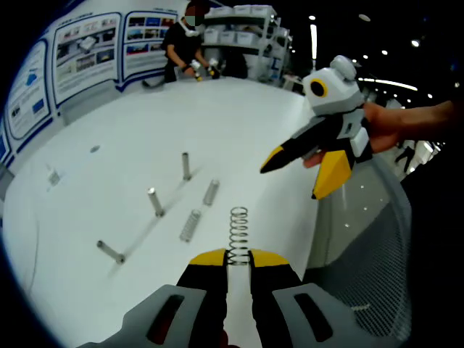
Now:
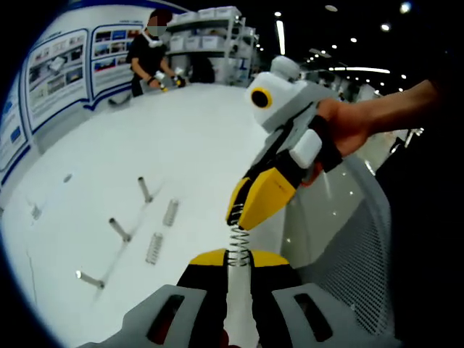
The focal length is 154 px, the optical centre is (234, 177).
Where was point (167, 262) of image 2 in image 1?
[202, 240]
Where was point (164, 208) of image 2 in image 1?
[205, 187]
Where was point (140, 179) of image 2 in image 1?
[184, 155]
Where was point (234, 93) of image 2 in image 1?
[268, 91]
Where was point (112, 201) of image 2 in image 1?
[146, 174]
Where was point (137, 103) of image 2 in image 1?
[171, 88]
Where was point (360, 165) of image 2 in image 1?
[388, 172]
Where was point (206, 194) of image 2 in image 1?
[247, 180]
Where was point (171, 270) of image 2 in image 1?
[206, 249]
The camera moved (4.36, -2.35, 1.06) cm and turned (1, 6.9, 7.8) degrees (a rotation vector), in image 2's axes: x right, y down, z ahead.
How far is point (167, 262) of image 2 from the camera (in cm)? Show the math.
Match in image 1: (202, 240)
Lens distortion: too large to triangulate
Depth by eye ~ 19.0 cm
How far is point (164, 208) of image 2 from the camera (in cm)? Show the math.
Match in image 1: (205, 187)
Lens distortion: too large to triangulate
Depth by eye ~ 26.3 cm
